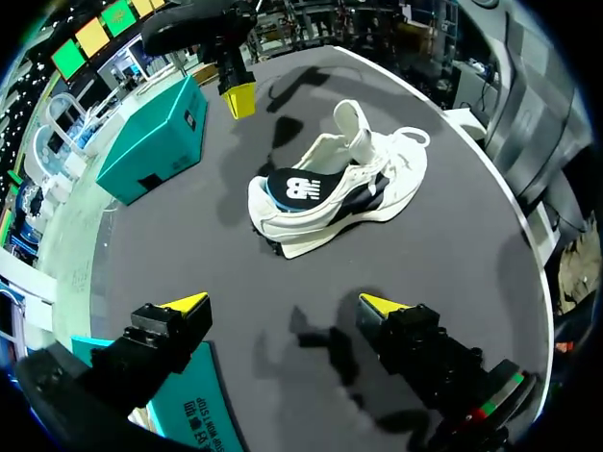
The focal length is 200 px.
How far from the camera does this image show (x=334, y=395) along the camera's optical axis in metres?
0.20

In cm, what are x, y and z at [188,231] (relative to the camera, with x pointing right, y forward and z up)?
(-21.6, 35.0, -1.1)

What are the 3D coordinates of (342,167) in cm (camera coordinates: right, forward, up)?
(5.6, 26.5, 7.9)

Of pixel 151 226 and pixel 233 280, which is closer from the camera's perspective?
pixel 233 280

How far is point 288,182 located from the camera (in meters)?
0.23

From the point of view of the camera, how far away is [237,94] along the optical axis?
0.539ft

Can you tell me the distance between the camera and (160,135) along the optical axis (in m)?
0.33

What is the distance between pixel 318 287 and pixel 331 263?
0.04 metres

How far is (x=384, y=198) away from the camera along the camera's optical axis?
25.8 cm

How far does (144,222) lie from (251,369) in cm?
41.2

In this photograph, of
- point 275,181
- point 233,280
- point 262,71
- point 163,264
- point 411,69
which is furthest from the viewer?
point 411,69

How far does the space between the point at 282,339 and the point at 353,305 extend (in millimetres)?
106

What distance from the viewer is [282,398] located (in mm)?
204

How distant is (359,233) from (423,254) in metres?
0.10

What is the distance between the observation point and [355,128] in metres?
0.20

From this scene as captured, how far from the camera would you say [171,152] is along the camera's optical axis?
377 millimetres

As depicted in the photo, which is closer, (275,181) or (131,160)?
(275,181)
